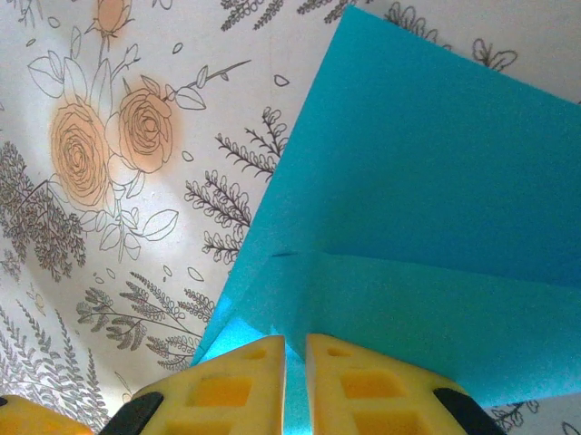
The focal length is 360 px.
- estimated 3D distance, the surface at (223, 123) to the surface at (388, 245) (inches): 2.1
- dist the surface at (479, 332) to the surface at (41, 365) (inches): 8.8
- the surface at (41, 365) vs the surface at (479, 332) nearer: surface at (479, 332)
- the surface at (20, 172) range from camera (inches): 6.4
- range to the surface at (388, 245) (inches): 3.0
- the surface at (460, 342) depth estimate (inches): 2.7
